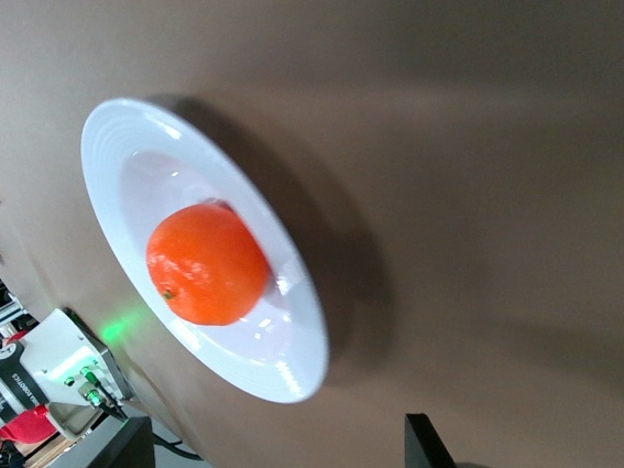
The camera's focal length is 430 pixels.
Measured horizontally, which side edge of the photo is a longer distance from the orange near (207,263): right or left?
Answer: Right
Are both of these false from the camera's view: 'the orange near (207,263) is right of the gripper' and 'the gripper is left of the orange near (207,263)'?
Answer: Yes
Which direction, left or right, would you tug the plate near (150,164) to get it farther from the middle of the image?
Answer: Left
